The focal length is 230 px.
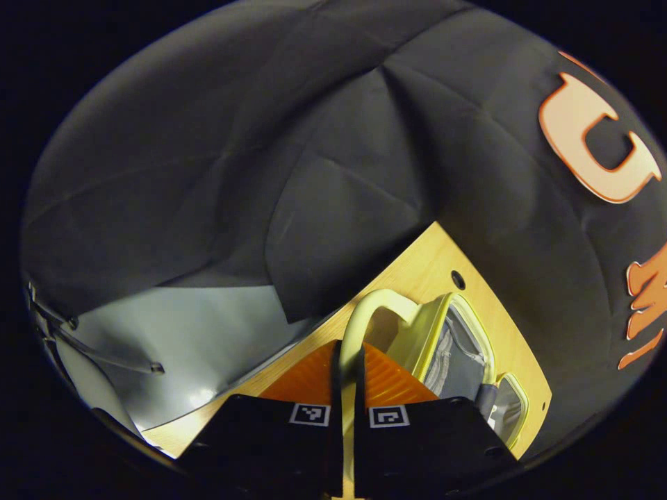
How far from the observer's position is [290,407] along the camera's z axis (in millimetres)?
64

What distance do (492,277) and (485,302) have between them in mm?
111

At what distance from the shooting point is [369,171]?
57.0 centimetres

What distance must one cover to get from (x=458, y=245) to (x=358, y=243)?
0.320 metres

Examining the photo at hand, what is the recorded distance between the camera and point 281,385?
0.287ft

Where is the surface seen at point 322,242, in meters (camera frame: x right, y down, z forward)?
(-0.036, -0.030, 0.728)

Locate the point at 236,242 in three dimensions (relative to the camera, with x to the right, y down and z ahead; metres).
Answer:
(-0.335, -0.032, 0.717)

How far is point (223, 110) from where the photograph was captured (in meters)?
0.298

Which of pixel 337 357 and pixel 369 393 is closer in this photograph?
pixel 369 393

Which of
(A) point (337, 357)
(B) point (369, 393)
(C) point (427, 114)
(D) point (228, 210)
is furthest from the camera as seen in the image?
(D) point (228, 210)

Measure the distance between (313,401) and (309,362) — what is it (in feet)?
0.126

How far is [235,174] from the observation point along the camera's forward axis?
48.3 cm

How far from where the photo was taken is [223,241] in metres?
0.682

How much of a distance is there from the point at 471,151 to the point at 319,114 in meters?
0.381

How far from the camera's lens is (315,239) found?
72.5 centimetres

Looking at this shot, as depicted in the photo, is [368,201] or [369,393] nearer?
[369,393]

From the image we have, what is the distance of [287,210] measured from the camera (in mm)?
658

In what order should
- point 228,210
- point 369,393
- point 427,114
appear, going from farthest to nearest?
point 228,210 > point 427,114 > point 369,393

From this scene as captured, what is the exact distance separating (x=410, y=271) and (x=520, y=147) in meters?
0.423

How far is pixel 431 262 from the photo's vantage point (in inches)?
17.90

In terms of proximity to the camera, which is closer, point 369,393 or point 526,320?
point 369,393

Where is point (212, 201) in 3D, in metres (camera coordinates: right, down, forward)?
(-0.318, -0.145, 0.507)

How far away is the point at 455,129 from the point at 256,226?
0.664m
